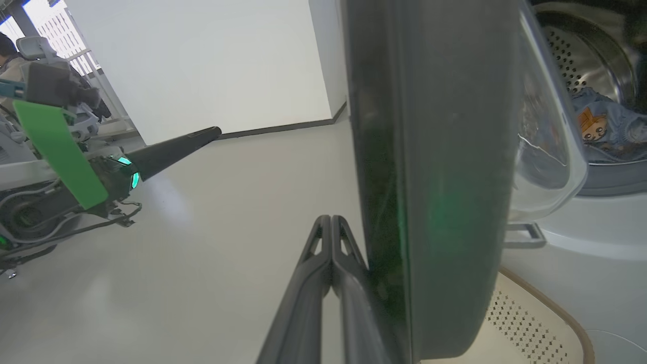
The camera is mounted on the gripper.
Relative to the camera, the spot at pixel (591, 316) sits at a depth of 33 cm.
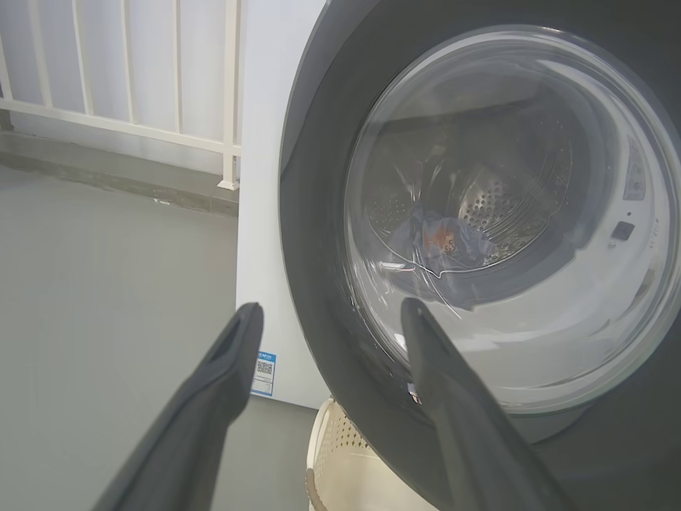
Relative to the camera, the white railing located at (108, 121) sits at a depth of 117 cm.
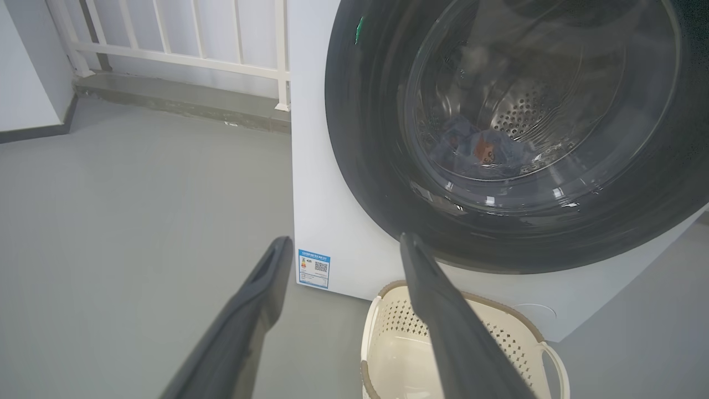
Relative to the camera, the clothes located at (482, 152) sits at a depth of 46 cm.
